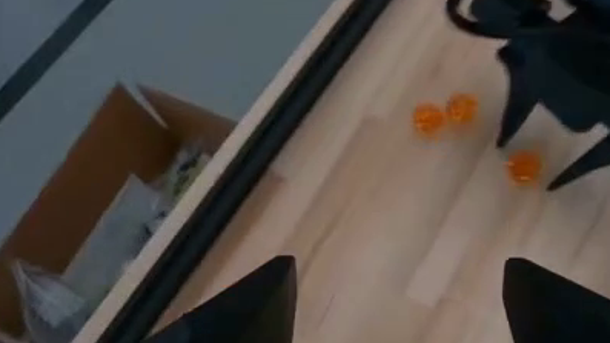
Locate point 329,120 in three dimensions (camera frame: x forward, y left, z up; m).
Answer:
(0.389, -0.020, 0.039)

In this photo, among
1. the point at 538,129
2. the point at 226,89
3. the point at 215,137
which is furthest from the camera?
the point at 226,89

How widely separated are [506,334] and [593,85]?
0.174 m

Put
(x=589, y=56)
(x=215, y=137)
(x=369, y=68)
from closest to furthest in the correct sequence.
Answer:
(x=589, y=56) → (x=369, y=68) → (x=215, y=137)

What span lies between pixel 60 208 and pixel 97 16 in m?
1.089

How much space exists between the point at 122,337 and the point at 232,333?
299mm

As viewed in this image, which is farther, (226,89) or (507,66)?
(226,89)

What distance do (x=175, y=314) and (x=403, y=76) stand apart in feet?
0.806

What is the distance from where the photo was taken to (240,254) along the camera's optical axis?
1.176ft

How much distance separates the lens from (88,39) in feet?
4.772

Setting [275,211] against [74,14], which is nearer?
[275,211]

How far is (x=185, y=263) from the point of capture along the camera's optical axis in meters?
0.348

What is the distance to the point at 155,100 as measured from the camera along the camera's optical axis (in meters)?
0.570

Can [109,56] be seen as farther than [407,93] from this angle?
Yes

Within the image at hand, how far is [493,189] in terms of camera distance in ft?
1.156

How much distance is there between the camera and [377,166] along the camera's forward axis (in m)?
0.370

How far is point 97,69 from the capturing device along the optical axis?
1.411 m

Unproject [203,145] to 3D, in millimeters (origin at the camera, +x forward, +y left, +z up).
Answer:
(625, 121, 31)

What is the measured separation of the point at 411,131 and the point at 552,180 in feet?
0.366

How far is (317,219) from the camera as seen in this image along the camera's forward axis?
36.1 cm

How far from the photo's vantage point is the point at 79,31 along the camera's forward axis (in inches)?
57.90

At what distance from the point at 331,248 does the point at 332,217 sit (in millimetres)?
23

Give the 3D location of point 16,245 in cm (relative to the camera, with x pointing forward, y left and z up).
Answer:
(52.1, 28.2, -7.4)
